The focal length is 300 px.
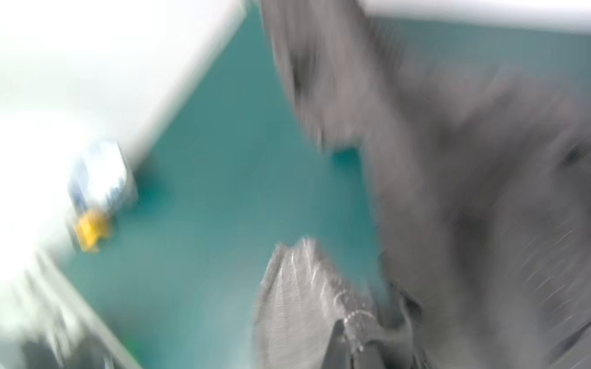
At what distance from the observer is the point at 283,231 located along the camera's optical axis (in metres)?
0.49

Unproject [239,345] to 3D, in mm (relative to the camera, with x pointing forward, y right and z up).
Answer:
(448, -72, -208)

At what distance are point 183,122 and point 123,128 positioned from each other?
4.58 inches

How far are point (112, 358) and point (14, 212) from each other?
0.33 meters

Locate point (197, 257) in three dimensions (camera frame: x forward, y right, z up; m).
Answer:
(0.546, -0.157, -0.112)

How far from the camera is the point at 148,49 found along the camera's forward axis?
0.69 meters

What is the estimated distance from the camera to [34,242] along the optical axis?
675 millimetres

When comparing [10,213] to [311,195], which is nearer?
[311,195]

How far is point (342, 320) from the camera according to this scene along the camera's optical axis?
0.299 ft

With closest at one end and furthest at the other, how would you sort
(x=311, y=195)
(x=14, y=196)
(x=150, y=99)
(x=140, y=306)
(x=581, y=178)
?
1. (x=581, y=178)
2. (x=311, y=195)
3. (x=140, y=306)
4. (x=14, y=196)
5. (x=150, y=99)

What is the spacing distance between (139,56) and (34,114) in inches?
8.05

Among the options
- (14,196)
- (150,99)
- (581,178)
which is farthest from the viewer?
(150,99)

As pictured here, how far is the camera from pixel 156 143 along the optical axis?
2.414ft

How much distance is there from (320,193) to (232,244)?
0.547ft

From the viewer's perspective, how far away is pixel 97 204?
0.65 m

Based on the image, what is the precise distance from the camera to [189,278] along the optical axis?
1.757 ft

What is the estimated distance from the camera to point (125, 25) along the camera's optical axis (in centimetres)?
65.5

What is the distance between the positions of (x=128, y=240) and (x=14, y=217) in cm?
19.6

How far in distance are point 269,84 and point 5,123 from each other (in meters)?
0.45

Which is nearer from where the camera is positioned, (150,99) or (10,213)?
(10,213)

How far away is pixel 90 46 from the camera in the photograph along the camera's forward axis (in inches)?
24.84

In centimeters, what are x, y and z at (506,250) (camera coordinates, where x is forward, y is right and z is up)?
(31.8, 24.6, -7.2)

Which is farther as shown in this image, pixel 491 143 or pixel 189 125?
pixel 189 125
